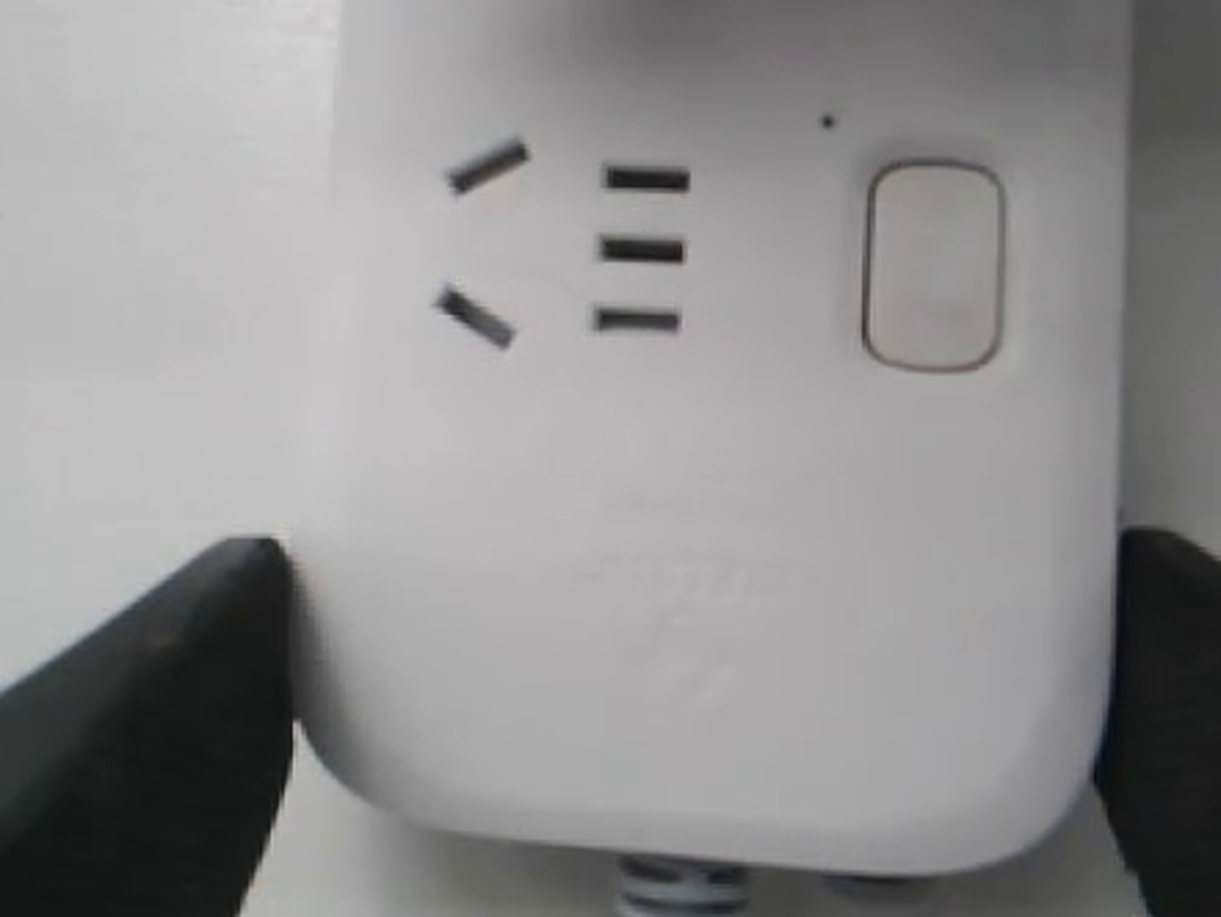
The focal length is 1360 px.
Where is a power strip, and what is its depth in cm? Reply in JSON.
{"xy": [705, 531], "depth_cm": 11.1}
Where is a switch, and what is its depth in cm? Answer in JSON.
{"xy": [932, 302], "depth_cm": 11.3}
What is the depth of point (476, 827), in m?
0.111
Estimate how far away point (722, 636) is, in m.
0.110
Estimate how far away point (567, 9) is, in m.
0.121
